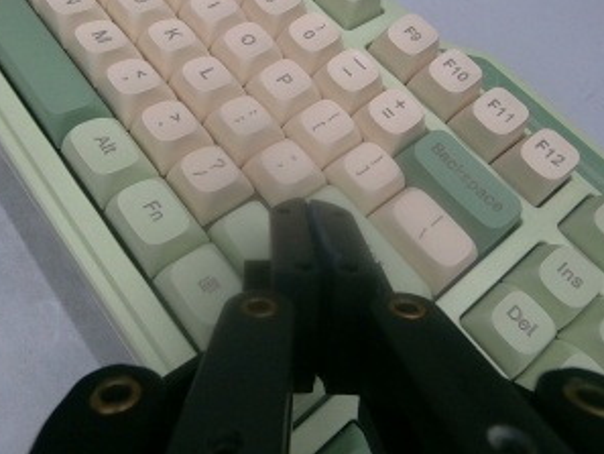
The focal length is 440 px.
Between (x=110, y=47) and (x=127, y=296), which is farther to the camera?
(x=110, y=47)

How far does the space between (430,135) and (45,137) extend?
109 millimetres

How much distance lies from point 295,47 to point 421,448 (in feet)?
0.39

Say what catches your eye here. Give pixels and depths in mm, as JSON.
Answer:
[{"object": "keyboard", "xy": [175, 74], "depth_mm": 129}]

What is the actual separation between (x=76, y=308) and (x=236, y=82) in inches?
3.15

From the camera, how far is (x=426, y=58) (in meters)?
0.15

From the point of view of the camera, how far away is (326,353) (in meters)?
0.08

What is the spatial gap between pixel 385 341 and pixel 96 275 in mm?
74

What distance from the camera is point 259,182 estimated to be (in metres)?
0.12

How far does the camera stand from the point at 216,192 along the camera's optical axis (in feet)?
0.37

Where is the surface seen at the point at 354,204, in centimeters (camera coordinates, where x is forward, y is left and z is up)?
(12.3, -1.4, 0.6)

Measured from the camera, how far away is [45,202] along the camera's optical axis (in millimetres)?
111

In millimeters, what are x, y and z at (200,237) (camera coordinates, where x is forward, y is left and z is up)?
(108, 25, -3)

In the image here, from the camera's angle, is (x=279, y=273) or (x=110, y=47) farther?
(x=110, y=47)

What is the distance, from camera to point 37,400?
10.6cm

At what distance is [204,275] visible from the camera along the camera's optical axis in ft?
0.33

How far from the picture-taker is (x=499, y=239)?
0.13m
